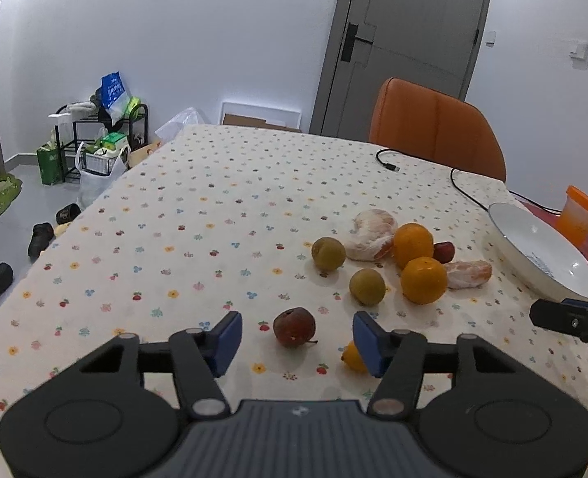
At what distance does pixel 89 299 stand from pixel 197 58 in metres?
1.723

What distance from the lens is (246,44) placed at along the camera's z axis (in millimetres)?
1432

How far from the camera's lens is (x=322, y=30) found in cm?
139.0

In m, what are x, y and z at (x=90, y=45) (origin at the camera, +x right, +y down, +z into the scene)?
(-1.292, -1.233, 1.322)

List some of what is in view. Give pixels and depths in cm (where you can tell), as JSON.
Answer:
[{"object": "small yellow-orange fruit", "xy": [354, 358]}, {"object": "dark red fruit", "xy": [294, 327], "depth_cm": 17.1}]

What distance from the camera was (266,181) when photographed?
1.195ft

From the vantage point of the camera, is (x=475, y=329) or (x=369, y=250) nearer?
(x=475, y=329)

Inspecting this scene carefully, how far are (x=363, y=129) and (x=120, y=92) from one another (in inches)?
57.82

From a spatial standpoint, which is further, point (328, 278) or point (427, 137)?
point (427, 137)

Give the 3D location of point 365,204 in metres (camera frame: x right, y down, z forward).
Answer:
(0.086, -0.043, 0.365)

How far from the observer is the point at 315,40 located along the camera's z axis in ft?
4.679

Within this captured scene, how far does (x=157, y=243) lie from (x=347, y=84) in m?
1.630

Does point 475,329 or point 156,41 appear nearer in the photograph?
point 475,329

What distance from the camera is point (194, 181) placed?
13.22 inches

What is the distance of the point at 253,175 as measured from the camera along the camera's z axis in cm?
37.3

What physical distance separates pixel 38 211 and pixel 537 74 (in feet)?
8.937

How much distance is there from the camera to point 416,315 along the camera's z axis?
221 millimetres

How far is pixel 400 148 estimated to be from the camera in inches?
25.41
